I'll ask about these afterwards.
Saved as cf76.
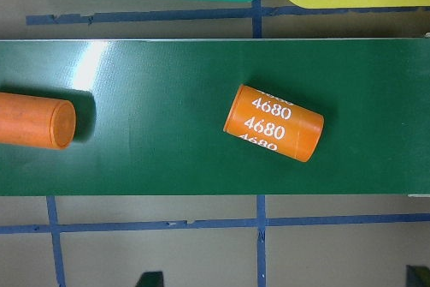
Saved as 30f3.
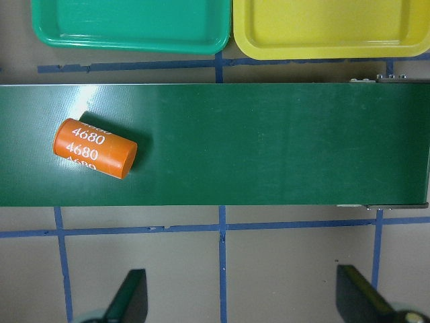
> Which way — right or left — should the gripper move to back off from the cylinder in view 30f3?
Right
